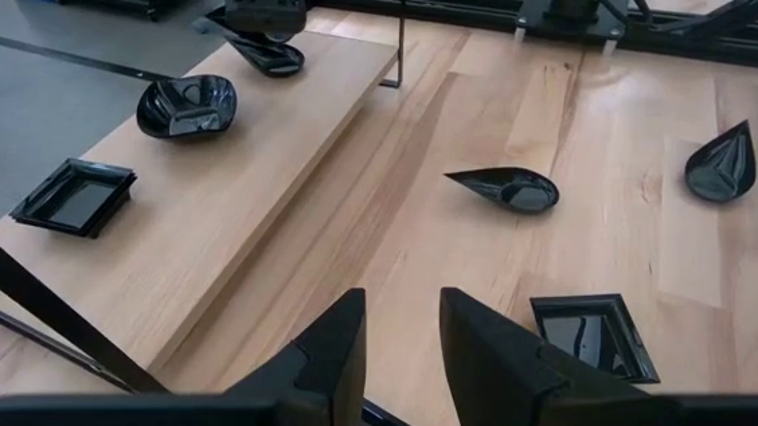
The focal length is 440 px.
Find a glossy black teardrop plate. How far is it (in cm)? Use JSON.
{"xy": [722, 163], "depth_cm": 37.2}
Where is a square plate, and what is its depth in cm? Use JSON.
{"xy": [77, 198], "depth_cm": 32.2}
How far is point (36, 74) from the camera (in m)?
2.337
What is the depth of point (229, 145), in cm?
37.5
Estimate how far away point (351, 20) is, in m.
0.617
